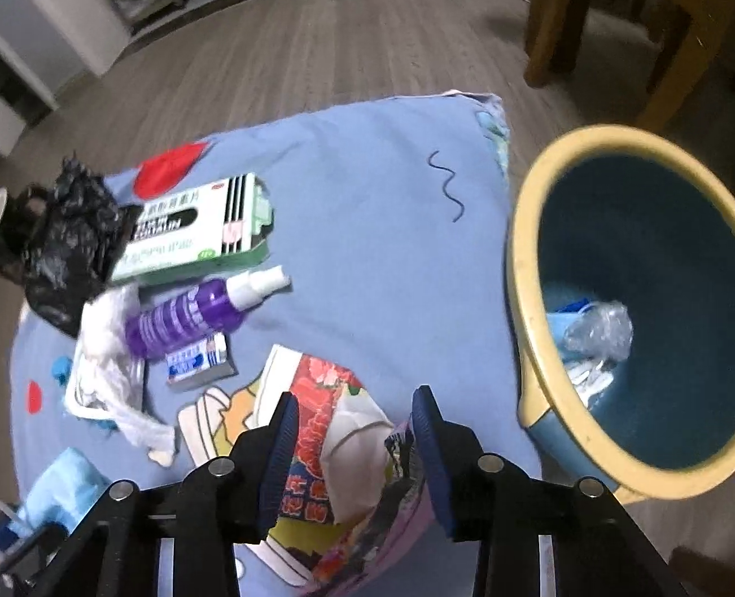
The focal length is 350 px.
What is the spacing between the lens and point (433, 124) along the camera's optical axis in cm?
23.9

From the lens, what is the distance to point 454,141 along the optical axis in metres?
0.229

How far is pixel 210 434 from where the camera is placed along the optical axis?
0.197 meters

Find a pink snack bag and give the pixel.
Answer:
[373,529]

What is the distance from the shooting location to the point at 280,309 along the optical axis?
0.213 m

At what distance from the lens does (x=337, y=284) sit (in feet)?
0.696

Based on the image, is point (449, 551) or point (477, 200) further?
point (477, 200)

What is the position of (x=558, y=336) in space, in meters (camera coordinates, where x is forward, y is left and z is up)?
(0.339, -0.210, -0.040)

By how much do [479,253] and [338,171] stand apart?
0.116 meters

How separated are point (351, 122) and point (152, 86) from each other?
1046 millimetres

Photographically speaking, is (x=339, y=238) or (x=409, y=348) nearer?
(x=409, y=348)

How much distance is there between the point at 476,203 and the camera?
0.687 ft

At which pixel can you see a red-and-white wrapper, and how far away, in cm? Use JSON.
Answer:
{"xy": [316, 421], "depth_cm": 17.0}

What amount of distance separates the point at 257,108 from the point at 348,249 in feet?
2.008

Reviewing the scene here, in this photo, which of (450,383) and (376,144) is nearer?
(450,383)

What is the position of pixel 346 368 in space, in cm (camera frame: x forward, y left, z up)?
(18.3, 1.1, -3.7)

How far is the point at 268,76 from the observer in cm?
68.2

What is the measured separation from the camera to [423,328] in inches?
7.60

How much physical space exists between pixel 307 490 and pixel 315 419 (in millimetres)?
40

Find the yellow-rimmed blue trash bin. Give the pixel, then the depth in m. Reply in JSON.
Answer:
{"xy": [532, 257], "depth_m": 0.170}
